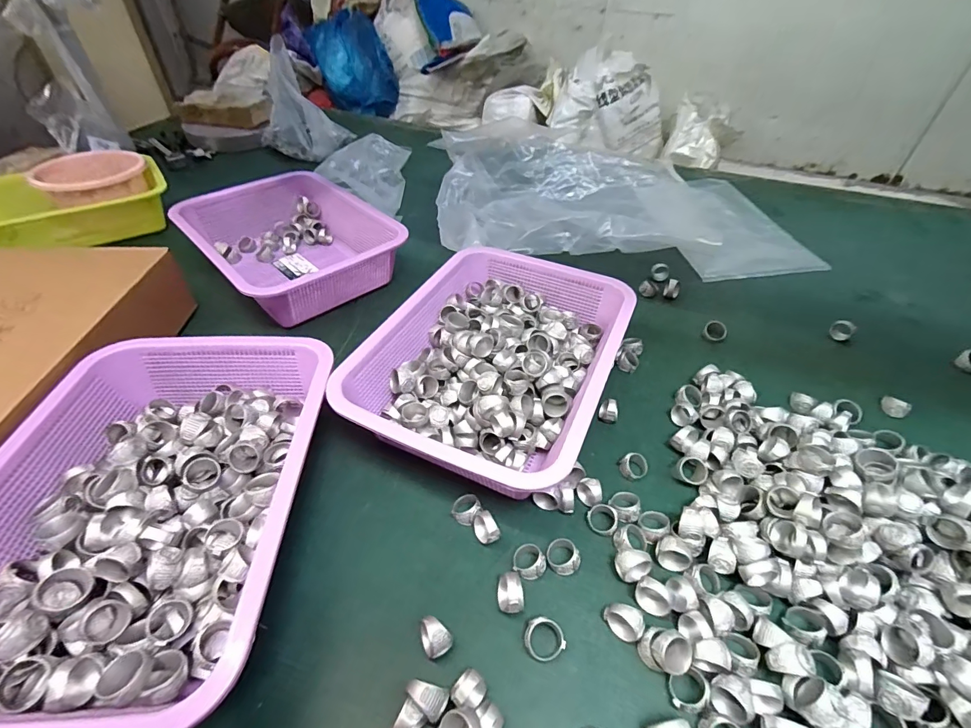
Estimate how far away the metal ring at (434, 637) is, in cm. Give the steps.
Edge pixels: (434, 616), (434, 660)
True size ≈ 3.0 cm
Size in the image = 660 − 616 = 44 px
Focal length ≈ 440 px
Distance from the camera = focal length × true size ÷ size in the image = 440 × 3.0 ÷ 44 = 30.0 cm
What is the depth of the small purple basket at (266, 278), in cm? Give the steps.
Edge pixels: (168, 212), (408, 234)
True size ≈ 34.9 cm
Size in the image = √((408 − 168)² + (234 − 212)²) = 241 px
Distance from the camera = focal length × true size ÷ size in the image = 440 × 34.9 ÷ 241 = 63.7 cm
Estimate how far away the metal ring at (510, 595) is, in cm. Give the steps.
Edge pixels: (509, 571), (511, 614)
True size ≈ 3.2 cm
Size in the image = √((511 − 509)² + (614 − 571)²) = 43 px
Distance from the camera = focal length × true size ÷ size in the image = 440 × 3.2 ÷ 43 = 32.7 cm
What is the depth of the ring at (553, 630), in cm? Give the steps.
Edge pixels: (544, 616), (544, 663)
True size ≈ 3.3 cm
Size in the image = 663 − 616 = 47 px
Distance from the camera = focal length × true size ÷ size in the image = 440 × 3.3 ÷ 47 = 30.9 cm
